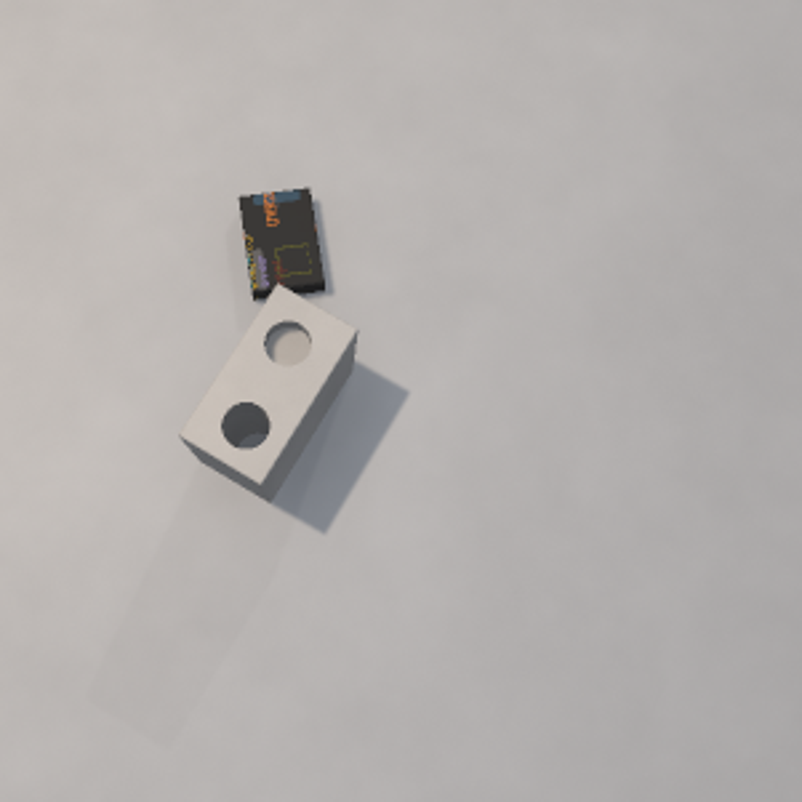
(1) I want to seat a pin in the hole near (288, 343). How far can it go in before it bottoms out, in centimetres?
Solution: 0.8
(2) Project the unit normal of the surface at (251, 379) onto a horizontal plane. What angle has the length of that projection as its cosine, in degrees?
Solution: 90
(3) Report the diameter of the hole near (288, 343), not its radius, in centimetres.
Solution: 1.9
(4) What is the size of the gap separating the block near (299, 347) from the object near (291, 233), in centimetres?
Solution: 1.7
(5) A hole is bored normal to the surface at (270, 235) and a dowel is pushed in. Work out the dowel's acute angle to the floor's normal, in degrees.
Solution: 0
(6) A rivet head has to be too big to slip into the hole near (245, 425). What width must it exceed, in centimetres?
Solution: 1.9
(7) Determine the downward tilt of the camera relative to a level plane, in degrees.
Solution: 74
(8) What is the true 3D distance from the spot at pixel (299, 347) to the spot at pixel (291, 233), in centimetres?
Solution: 8.1
